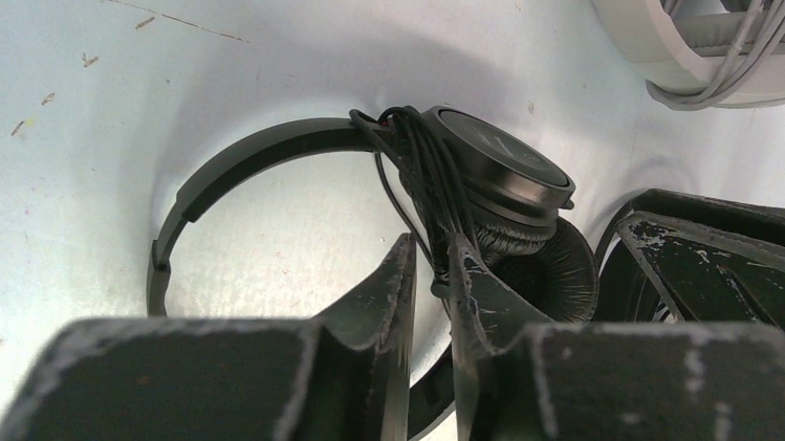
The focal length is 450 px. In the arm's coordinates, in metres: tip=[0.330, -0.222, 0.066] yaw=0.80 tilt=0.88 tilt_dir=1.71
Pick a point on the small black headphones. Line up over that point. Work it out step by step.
Small black headphones: at (487, 189)
Spot straight below the gripper: (352, 206)
Error right in the picture ~ 0.026 m
Error up in the picture ~ 0.015 m
Picture right, in the arm's axes = (cos(yaw), sin(yaw)) = (cos(0.80), sin(0.80)) = (0.697, 0.717)
Picture up, in the arm's axes = (-sin(yaw), cos(yaw)) = (-0.717, 0.697)
Move = error right * picture right + error up * picture up = 0.026 * (0.697, 0.717) + 0.015 * (-0.717, 0.697) = (0.007, 0.029) m
New position = tip + move = (0.330, -0.222) + (0.007, 0.029) = (0.337, -0.193) m
Length of the move = sqrt(0.007**2 + 0.029**2) = 0.030 m
Lined up before moving (within 0.02 m)? 0.030 >= 0.02, so no
